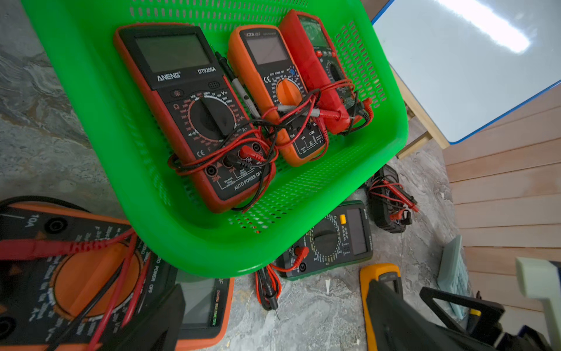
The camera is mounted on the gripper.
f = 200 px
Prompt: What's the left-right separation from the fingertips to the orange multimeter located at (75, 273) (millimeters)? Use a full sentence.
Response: The side offset from the fingertips to the orange multimeter located at (75, 273) works out to 124 mm to the left.

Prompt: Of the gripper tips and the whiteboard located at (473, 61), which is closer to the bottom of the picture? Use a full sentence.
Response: The gripper tips are nearer the bottom of the picture than the whiteboard located at (473, 61).

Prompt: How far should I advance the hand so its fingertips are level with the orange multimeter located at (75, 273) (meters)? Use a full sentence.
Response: Ignoring sideways offset, the orange multimeter located at (75, 273) is ahead of the fingertips along the tool axis by 0.022 m.

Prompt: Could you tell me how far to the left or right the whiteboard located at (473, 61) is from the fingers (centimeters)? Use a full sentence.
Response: Laterally, the whiteboard located at (473, 61) lies away from the gripper tips by 31.9 cm to the right.

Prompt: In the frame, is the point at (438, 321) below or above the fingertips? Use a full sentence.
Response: In the frame, the point at (438, 321) is below the fingertips.

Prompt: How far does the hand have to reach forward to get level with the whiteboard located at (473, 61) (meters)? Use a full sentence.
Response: In the gripper's forward direction, the gap from the tips to the whiteboard located at (473, 61) measures 0.300 m.

